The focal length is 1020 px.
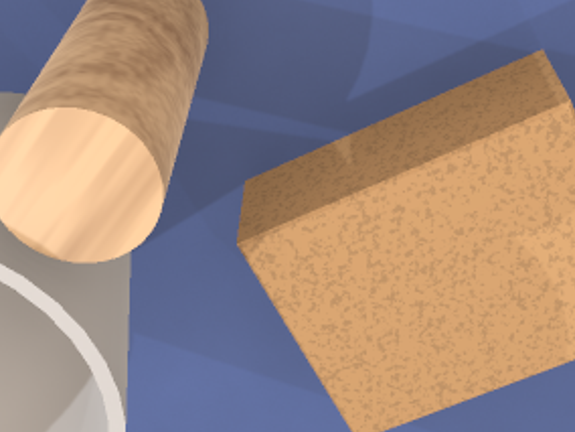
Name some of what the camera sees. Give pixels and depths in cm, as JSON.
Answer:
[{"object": "box", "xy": [446, 250], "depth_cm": 22.3}, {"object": "cylinder", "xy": [104, 120], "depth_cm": 15.9}]

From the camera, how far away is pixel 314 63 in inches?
9.33

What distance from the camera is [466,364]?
23.8 centimetres

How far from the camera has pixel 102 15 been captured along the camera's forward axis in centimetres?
19.8

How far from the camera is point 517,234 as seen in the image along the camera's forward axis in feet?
0.725

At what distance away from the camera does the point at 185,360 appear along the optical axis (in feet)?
0.916
